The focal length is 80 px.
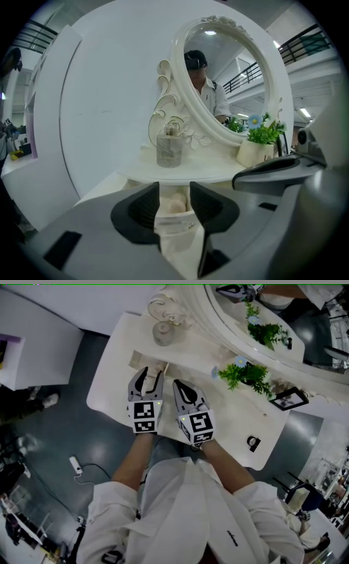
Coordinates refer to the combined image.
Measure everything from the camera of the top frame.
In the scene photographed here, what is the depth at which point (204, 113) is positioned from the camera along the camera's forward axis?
0.798 feet

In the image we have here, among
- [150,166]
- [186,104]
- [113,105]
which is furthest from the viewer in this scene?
[113,105]

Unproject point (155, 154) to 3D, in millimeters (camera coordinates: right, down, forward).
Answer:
(-62, 44, 260)

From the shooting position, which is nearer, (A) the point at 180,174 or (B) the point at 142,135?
(A) the point at 180,174

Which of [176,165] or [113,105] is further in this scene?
[113,105]

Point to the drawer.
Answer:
[175, 225]

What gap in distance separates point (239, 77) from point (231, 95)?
3.176 ft

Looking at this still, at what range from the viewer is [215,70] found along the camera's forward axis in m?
3.303

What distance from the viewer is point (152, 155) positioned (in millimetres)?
252

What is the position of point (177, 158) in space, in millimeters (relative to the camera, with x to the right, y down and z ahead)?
(7, 43, 198)

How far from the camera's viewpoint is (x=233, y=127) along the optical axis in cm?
35.1

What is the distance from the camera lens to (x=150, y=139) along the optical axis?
10.40 inches

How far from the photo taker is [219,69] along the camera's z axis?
3.135 m

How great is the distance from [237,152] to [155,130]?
31.3 cm

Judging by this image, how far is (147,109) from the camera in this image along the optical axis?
28.3cm

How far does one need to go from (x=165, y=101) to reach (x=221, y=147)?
0.249m

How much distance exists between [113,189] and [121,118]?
0.899 ft

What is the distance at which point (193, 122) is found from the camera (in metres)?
0.262
